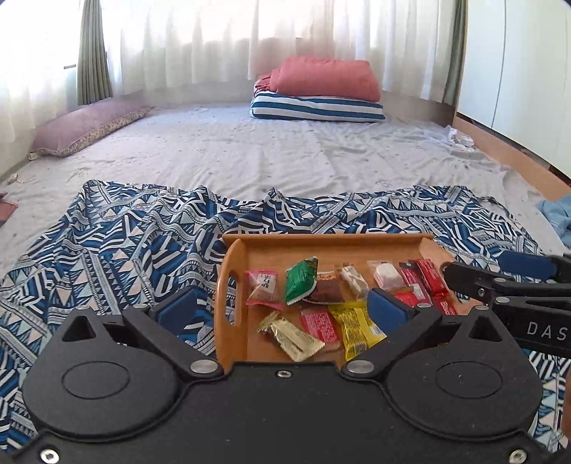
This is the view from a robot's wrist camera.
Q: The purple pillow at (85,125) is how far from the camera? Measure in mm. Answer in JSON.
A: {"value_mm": 947}
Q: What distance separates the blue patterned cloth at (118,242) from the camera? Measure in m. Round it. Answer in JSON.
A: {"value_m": 0.41}
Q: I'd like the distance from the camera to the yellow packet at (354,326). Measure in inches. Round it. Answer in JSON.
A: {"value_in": 11}
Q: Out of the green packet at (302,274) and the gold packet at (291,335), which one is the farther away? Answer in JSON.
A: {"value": "green packet"}
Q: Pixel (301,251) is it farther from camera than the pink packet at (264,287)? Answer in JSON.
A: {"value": true}
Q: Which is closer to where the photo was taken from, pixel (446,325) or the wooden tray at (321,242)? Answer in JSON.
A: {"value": "pixel (446,325)"}
